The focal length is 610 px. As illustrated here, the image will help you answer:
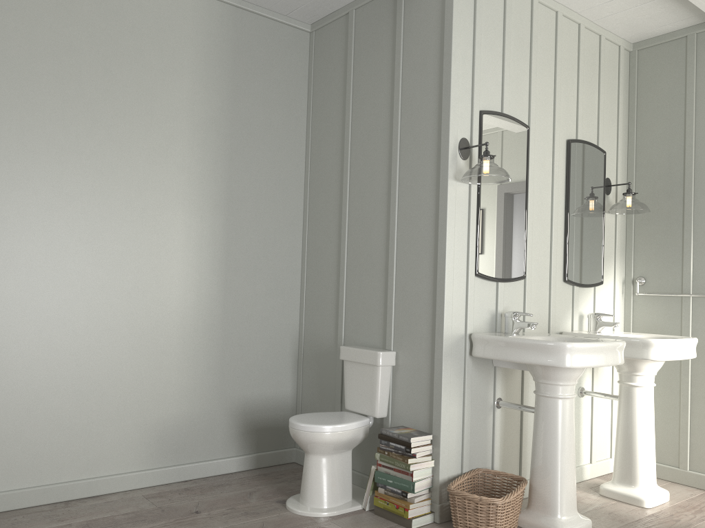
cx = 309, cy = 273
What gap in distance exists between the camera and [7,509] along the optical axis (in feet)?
9.27

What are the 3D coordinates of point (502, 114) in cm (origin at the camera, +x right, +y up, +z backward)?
(100, 83, -316)

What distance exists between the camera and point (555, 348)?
262 cm

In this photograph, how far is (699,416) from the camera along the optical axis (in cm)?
360

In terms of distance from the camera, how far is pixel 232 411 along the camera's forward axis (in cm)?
356

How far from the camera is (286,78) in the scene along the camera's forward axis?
12.4 ft

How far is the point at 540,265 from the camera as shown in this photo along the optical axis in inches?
134

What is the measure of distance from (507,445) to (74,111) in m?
2.81

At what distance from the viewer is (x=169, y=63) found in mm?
3329

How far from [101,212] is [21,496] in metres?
1.41

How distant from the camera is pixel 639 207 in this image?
142 inches

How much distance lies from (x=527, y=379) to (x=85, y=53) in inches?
113

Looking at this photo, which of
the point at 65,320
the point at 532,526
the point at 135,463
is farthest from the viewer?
the point at 135,463

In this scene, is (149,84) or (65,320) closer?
(65,320)

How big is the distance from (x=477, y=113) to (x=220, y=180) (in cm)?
146

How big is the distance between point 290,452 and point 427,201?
5.91 feet

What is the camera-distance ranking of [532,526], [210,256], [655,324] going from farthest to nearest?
1. [655,324]
2. [210,256]
3. [532,526]

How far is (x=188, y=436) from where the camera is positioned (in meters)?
3.39

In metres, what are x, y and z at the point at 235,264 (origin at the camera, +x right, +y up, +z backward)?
(-0.44, 0.05, -3.57)

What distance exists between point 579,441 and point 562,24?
2.45m

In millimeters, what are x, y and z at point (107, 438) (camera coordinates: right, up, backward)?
(-1037, -846, -3120)

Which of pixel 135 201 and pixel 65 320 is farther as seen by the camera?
pixel 135 201

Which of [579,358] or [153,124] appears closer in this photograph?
[579,358]
